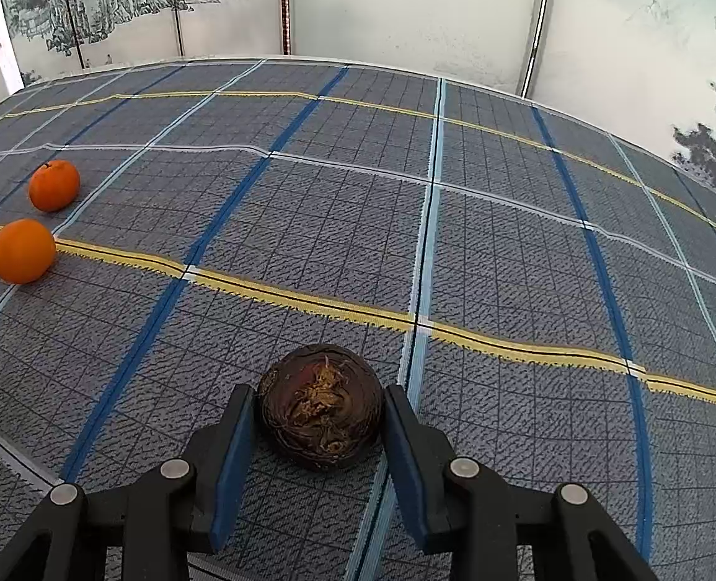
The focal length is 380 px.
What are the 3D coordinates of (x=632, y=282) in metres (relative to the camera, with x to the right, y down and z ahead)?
(0.163, -0.005, 0.182)

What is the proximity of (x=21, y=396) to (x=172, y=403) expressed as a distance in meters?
0.074

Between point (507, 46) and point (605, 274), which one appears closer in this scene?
point (605, 274)

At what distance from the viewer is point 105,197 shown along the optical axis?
0.195 m

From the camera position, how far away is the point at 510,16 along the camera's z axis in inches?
20.62

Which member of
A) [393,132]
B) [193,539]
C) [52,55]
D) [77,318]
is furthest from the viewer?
[52,55]

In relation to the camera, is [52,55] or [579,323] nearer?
[579,323]

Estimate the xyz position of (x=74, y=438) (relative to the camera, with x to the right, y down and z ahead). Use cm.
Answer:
(-10.1, 5.4, 10.2)

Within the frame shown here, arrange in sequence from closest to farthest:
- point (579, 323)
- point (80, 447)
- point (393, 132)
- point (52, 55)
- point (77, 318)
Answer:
point (80, 447) → point (77, 318) → point (579, 323) → point (393, 132) → point (52, 55)

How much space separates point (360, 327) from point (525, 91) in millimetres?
702

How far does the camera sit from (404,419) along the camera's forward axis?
9.7 cm

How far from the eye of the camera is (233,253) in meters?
0.168

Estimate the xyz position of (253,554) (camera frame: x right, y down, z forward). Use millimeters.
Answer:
(-29, 78, 90)

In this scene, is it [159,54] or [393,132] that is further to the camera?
[159,54]

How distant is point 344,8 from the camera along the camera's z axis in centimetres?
59.1

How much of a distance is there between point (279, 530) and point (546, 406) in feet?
0.347

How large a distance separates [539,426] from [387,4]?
0.736 m

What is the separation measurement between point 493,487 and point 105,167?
0.287 metres

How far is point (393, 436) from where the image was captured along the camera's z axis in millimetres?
96

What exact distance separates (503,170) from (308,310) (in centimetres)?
17.7

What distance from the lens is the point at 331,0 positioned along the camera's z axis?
1.917 feet

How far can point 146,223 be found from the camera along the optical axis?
0.179 m

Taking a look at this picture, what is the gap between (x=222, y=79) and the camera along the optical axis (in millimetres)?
335
